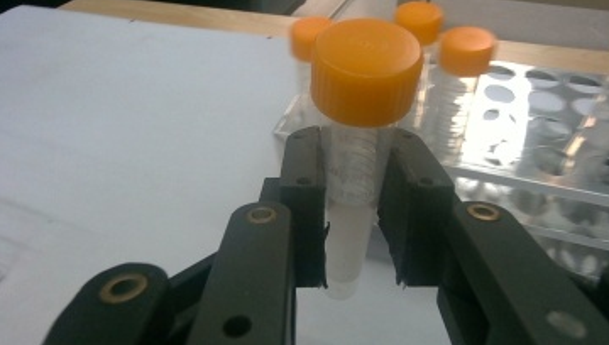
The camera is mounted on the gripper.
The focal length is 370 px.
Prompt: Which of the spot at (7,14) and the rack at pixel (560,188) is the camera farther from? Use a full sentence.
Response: From the camera's viewpoint, the farther of the spot at (7,14) and the rack at pixel (560,188) is the spot at (7,14).

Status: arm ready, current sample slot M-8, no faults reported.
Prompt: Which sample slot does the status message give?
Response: The current sample slot is M-8.

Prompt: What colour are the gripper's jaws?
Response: The gripper's jaws are dark grey or black.

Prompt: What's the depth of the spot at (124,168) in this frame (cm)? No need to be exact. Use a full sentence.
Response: From the viewpoint of this photo, the spot at (124,168) is 29 centimetres away.

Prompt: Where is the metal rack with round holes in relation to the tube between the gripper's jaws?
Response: The rack is behind the held tube, towards the right.

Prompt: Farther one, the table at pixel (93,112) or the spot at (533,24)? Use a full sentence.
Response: Between the table at pixel (93,112) and the spot at (533,24), the greater distance from the camera belongs to the spot at (533,24).

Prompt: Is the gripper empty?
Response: No, it is holding a tube.

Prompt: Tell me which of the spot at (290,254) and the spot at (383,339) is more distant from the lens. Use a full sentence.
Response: In terms of distance to the camera, between the spot at (290,254) and the spot at (383,339) the larger belongs to the spot at (383,339).

